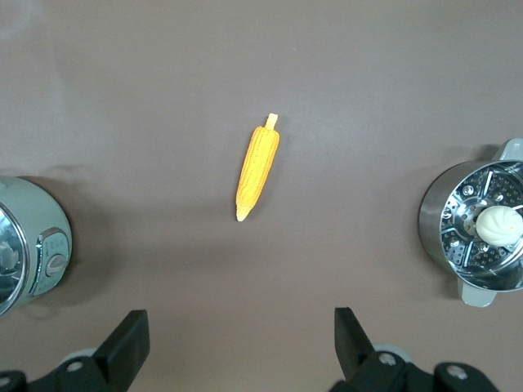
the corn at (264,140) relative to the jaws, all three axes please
Right: 0.7 inches, then up: 4.5 inches, then forward: 17.0 inches.
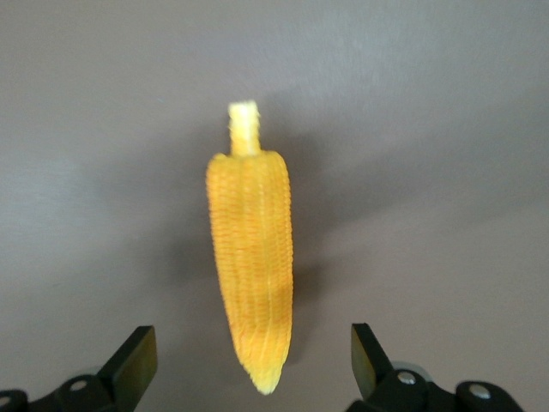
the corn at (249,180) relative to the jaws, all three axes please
Left: 0.2 inches, then up: 2.8 inches, then forward: 1.6 inches.
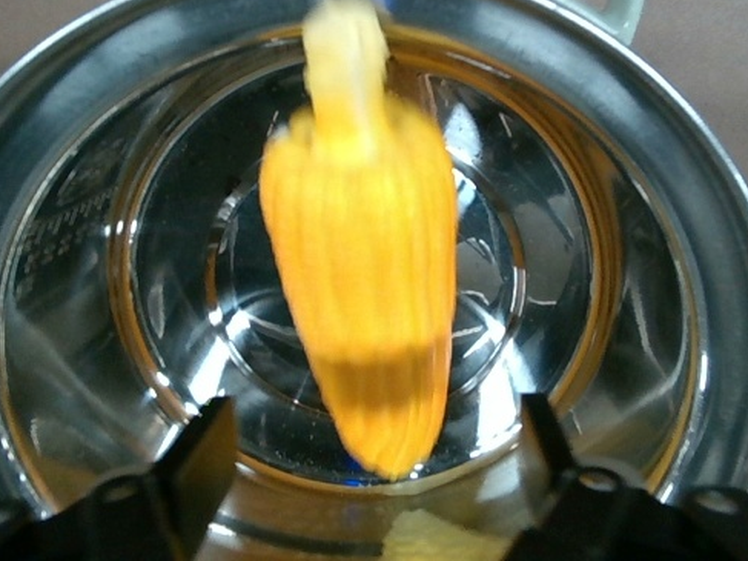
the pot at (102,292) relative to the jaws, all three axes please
Left: 4.1 inches, then up: 0.7 inches, then forward: 2.3 inches.
